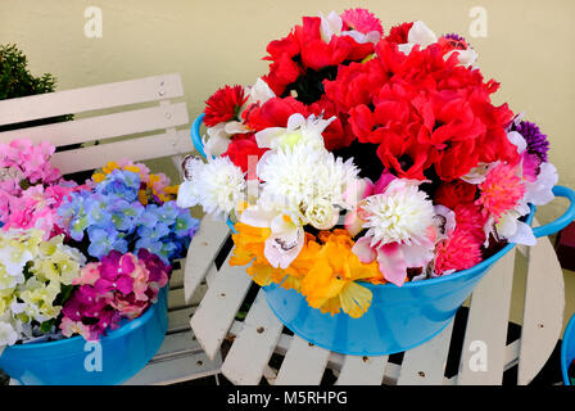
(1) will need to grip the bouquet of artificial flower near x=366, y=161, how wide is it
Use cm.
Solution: About 43.0 cm, judging by the image.
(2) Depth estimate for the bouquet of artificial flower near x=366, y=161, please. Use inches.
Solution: 27.7 in from the camera.
